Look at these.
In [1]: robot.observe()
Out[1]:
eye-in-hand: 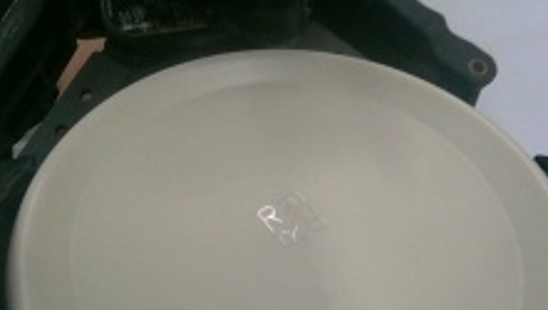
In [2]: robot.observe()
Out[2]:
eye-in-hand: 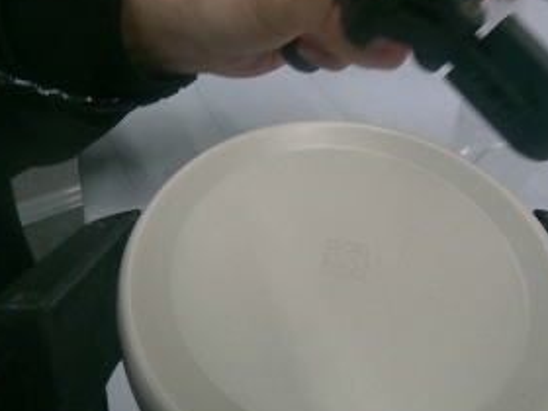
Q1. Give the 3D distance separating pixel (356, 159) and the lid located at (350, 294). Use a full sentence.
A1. As the crow flies, pixel (356, 159) to the lid located at (350, 294) is 3.1 cm.

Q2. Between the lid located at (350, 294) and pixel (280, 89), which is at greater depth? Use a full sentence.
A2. Comparing pixel (280, 89) and the lid located at (350, 294), the more distant object is pixel (280, 89).

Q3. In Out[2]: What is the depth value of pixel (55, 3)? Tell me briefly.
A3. The camera sees pixel (55, 3) at a depth of 20.2 cm.

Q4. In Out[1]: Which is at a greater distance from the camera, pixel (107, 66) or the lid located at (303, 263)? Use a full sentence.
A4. Seen from the camera, of pixel (107, 66) and the lid located at (303, 263) the further one is pixel (107, 66).

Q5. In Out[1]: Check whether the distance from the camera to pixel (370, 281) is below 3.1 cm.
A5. no

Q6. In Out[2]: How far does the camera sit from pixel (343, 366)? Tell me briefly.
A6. Along the camera's viewing axis, pixel (343, 366) is 6.2 cm out.

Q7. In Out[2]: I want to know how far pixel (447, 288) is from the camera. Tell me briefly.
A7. Pixel (447, 288) is at a depth of 7.0 cm.

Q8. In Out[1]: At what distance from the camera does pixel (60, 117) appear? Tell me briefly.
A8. The distance between the lens and pixel (60, 117) is 11.4 cm.

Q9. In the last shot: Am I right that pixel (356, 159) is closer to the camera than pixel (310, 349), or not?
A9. no

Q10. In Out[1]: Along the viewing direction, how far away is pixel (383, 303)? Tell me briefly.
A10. Measured from the camera, pixel (383, 303) is 6.8 cm away.

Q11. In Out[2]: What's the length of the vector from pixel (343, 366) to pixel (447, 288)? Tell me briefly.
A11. The distance separating pixel (343, 366) and pixel (447, 288) is roughly 2.3 cm.

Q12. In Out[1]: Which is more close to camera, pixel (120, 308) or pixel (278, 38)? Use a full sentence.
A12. Weighing pixel (120, 308) against pixel (278, 38) for camera distance, the nearer is pixel (120, 308).

